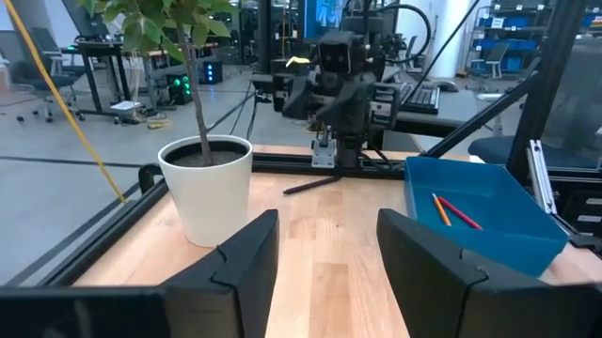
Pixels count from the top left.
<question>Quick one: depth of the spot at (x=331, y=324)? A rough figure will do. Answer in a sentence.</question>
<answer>The photo places the spot at (x=331, y=324) at a depth of 13 in.</answer>
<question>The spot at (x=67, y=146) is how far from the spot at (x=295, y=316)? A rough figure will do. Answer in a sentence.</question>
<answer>Taking depth into account, the spot at (x=295, y=316) and the spot at (x=67, y=146) are 146 in apart.</answer>
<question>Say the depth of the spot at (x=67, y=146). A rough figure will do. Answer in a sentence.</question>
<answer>Measured from the camera, the spot at (x=67, y=146) is 123 in away.</answer>
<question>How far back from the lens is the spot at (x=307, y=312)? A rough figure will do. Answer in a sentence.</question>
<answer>The spot at (x=307, y=312) sits 14 in from the camera.</answer>
